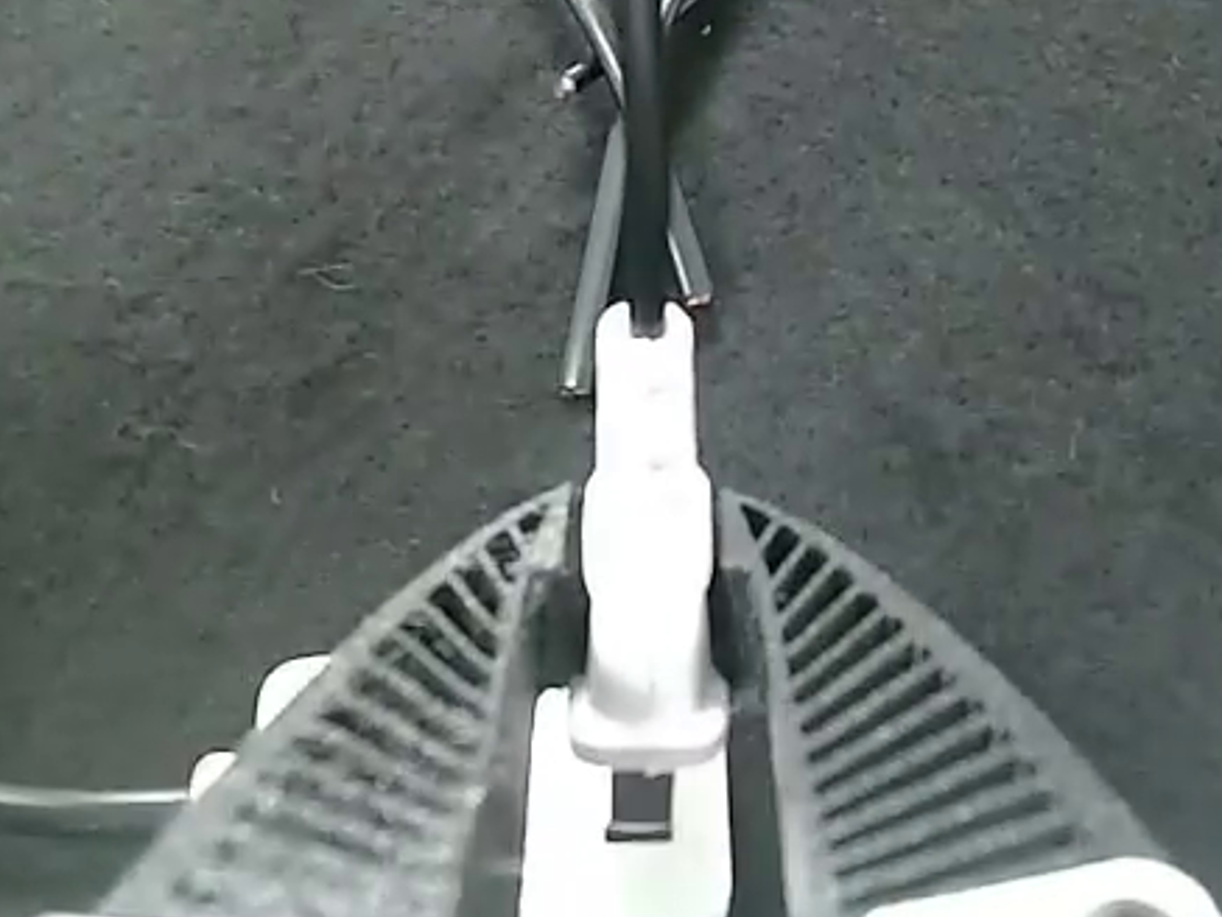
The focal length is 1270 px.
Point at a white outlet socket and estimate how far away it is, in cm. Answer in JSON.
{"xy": [605, 887], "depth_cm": 13.1}
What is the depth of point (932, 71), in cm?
20.1
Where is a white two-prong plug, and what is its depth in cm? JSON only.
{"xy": [644, 622], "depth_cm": 12.0}
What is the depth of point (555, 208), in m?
0.19
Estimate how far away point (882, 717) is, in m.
0.10
